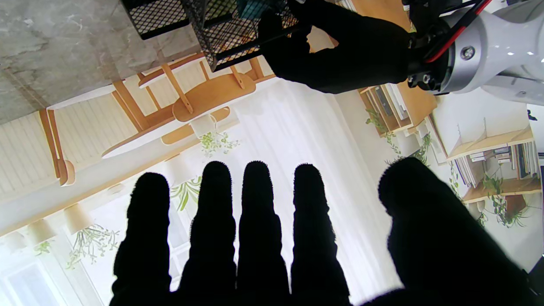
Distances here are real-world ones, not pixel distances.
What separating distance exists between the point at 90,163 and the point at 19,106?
0.445ft

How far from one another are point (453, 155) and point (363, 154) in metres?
0.346

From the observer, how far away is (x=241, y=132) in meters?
0.488

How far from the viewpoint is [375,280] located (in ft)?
1.751

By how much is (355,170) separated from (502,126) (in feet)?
2.091

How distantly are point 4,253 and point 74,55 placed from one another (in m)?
0.374

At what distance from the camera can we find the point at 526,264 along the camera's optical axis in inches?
32.21

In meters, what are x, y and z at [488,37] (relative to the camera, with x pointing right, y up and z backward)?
(0.186, 0.099, -0.210)

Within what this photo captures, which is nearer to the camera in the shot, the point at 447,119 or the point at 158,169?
the point at 158,169

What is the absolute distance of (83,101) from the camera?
1.443ft

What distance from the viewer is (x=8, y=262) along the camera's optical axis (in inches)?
15.04

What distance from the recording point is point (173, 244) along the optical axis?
1.471 feet

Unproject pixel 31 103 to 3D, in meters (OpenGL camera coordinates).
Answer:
(-0.391, 0.080, -0.370)

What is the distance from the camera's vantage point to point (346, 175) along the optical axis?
53.9 cm

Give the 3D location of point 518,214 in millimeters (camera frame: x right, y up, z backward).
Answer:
(835, -209, -820)

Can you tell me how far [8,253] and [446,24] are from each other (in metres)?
0.696

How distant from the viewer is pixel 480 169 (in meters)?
0.770

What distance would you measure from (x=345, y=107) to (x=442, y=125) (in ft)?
1.140

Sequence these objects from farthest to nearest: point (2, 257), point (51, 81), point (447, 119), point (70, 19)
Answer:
point (447, 119) → point (2, 257) → point (51, 81) → point (70, 19)

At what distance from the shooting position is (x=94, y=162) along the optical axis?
441 mm

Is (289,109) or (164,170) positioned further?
(289,109)

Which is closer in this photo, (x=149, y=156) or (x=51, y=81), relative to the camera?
(x=51, y=81)

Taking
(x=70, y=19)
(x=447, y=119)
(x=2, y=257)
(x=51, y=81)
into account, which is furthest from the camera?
(x=447, y=119)
